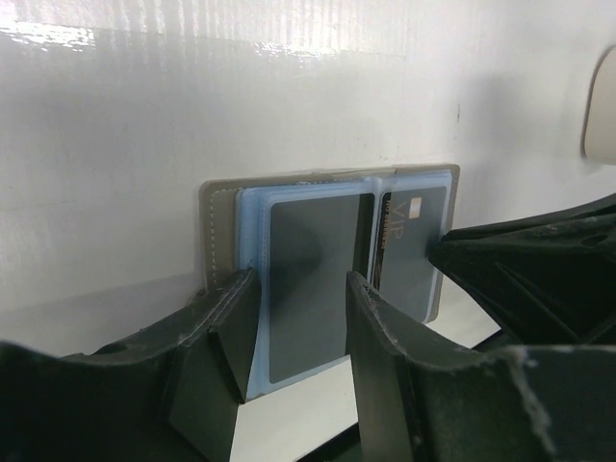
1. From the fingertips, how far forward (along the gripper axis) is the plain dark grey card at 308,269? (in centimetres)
0.9 cm
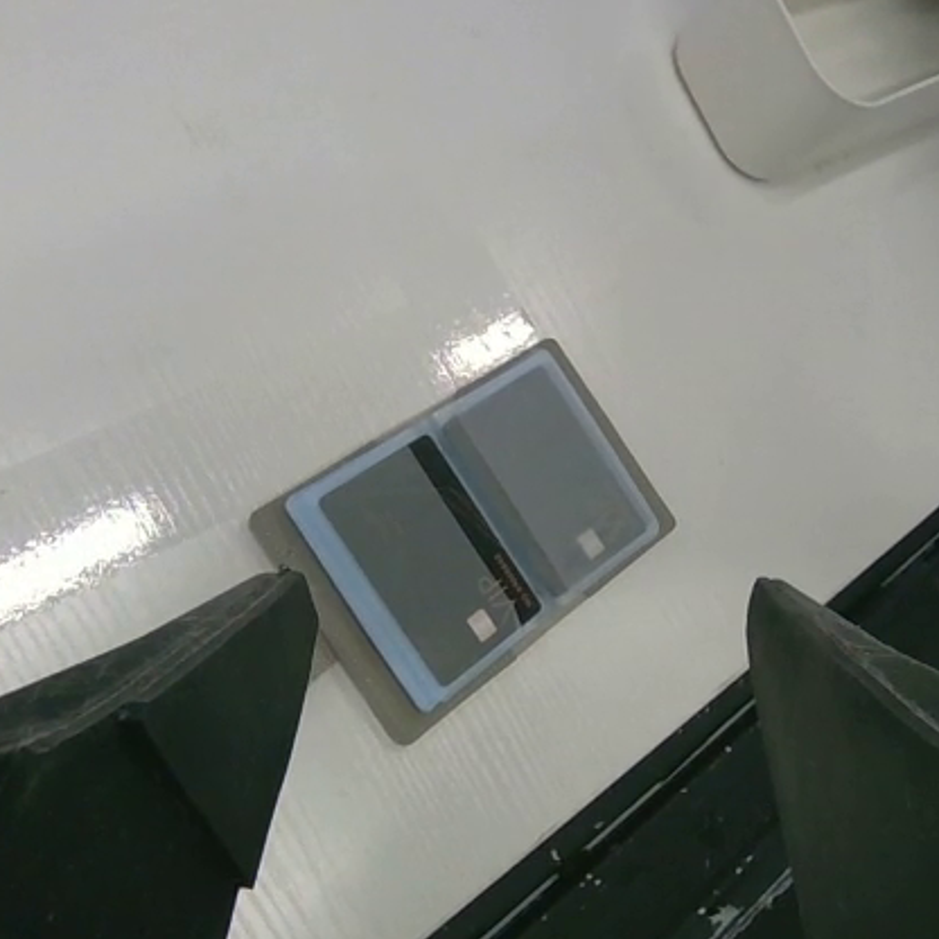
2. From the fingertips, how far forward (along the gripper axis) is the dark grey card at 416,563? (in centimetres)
10.9 cm
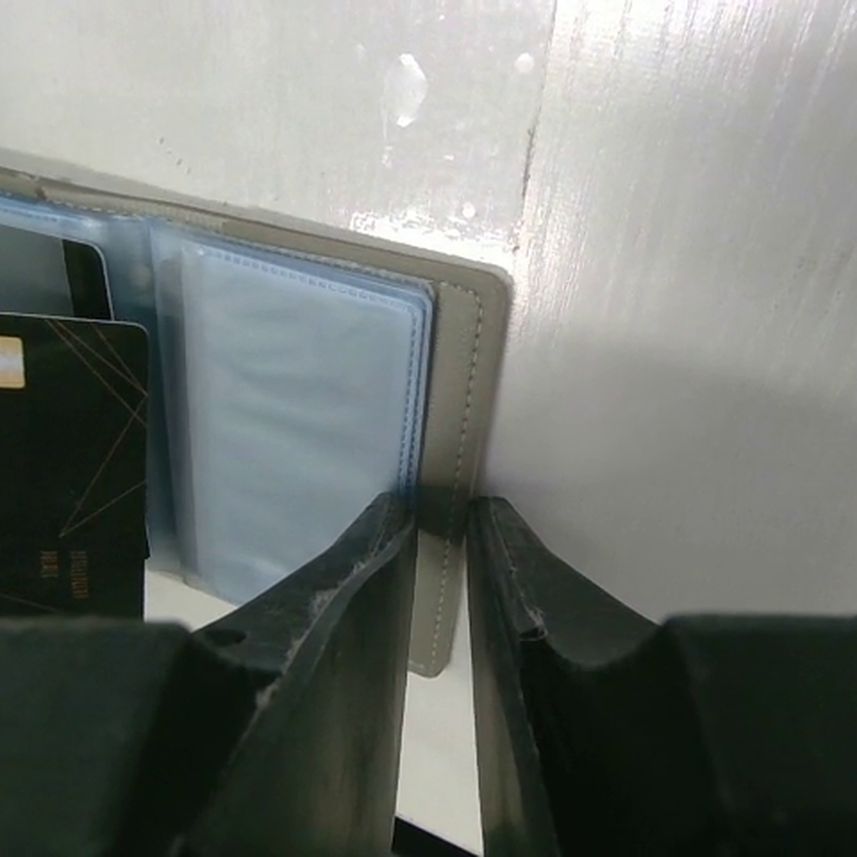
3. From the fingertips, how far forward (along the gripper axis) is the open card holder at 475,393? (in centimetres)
0.9 cm
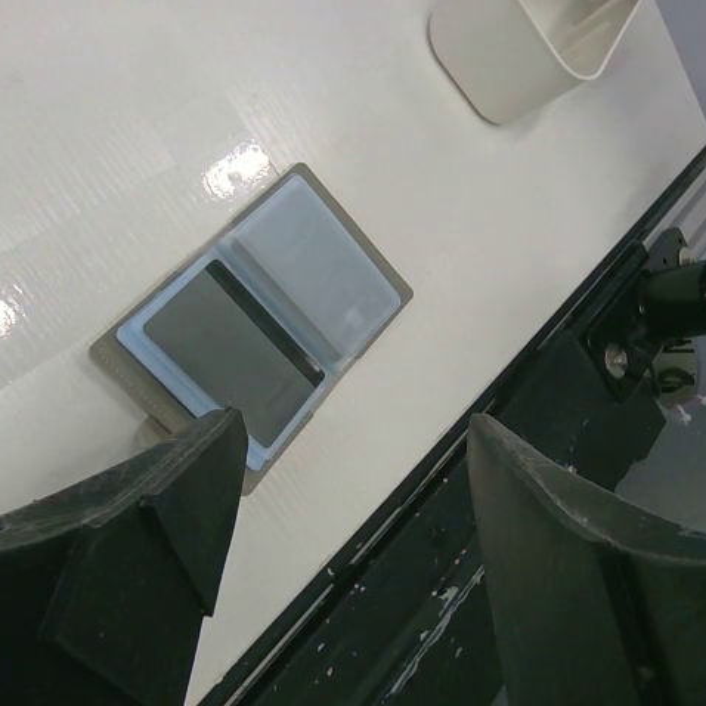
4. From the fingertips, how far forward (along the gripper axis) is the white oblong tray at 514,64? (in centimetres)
31.2 cm
